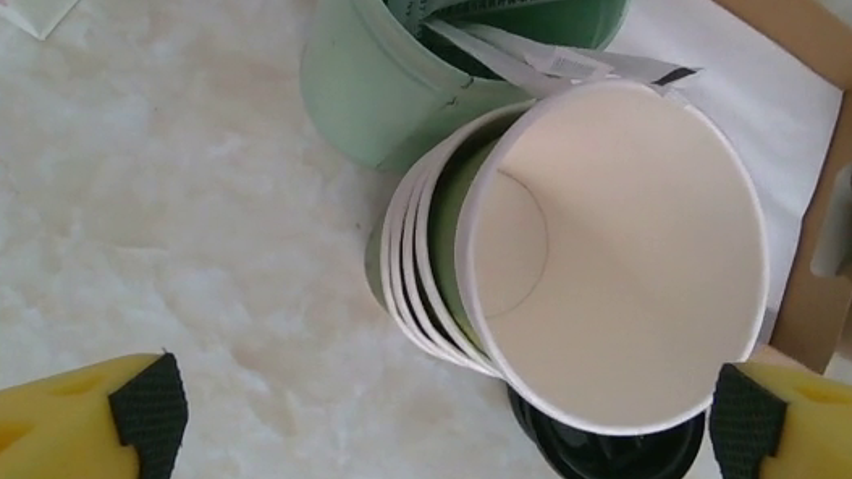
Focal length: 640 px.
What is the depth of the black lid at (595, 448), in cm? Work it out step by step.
Real size ≈ 7.7 cm
Endpoints: (533, 440), (692, 462)
Size in the image = √((692 − 533)² + (462 − 440)²) = 161 px
Distance from the camera = focal length × real size / size in the image = 640 × 7.7 / 161 = 30.6 cm
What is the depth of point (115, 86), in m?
0.315
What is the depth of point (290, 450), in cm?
30.4
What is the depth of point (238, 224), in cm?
31.9
